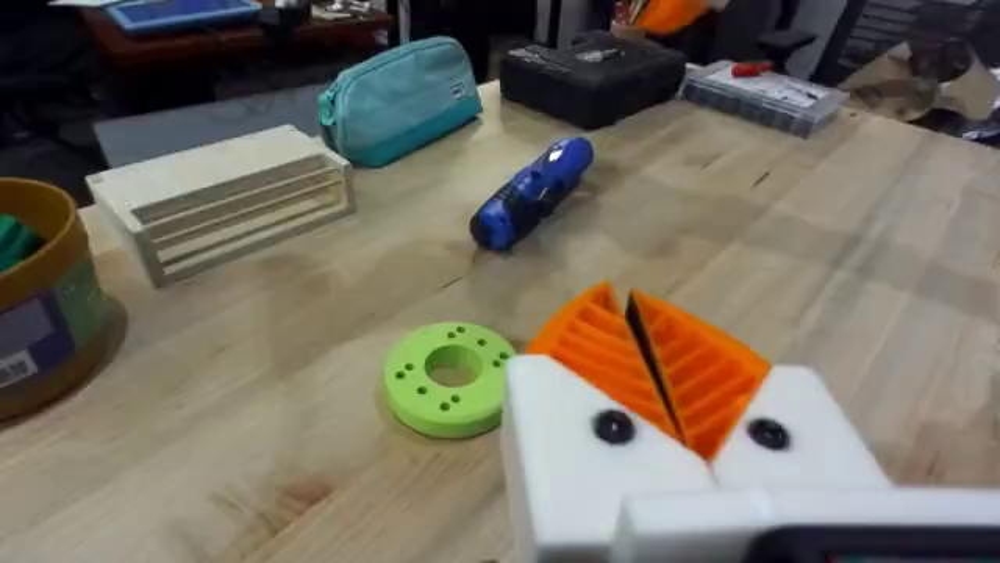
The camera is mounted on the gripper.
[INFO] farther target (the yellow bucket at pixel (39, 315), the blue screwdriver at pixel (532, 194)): the blue screwdriver
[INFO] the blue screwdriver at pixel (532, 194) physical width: 50 millimetres
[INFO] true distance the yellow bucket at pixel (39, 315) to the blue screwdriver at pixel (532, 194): 364 millimetres
